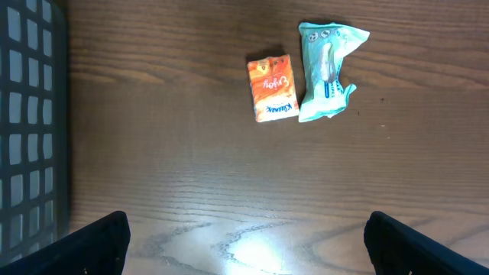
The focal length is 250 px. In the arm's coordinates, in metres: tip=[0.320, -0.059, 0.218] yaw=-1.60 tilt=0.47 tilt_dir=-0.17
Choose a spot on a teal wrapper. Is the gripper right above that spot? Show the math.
Teal wrapper: at (333, 39)
Going straight down, the gripper lands at: (233, 165)
Error right in the picture ≈ 0.112 m
Error up in the picture ≈ 0.149 m
Picture right, in the arm's axes = (cos(yaw), sin(yaw)) = (cos(-1.60), sin(-1.60)) = (-0.029, -1.000)
Picture up, in the arm's axes = (-sin(yaw), cos(yaw)) = (1.000, -0.029)
Move = error right · picture right + error up · picture up = 0.112 · (-0.029, -1.000) + 0.149 · (1.000, -0.029) = (0.146, -0.116) m
New position = tip + move = (0.320, -0.059) + (0.146, -0.116) = (0.466, -0.175) m
Distance to move = √(0.146² + (-0.116)²) = 0.186 m
Lined up (within 0.02 m)? 0.186 ≥ 0.02, so no
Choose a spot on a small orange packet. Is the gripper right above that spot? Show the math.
Small orange packet: at (272, 85)
Going straight down, the gripper lands at: (233, 165)
Error right in the picture ≈ 0.044 m
Error up in the picture ≈ 0.097 m
Picture right, in the arm's axes = (cos(yaw), sin(yaw)) = (cos(-1.60), sin(-1.60)) = (-0.029, -1.000)
Picture up, in the arm's axes = (-sin(yaw), cos(yaw)) = (1.000, -0.029)
Move = error right · picture right + error up · picture up = 0.044 · (-0.029, -1.000) + 0.097 · (1.000, -0.029) = (0.096, -0.047) m
New position = tip + move = (0.320, -0.059) + (0.096, -0.047) = (0.416, -0.106) m
Distance to move = √(0.096² + (-0.047)²) = 0.107 m
Lined up (within 0.02 m)? 0.107 ≥ 0.02, so no
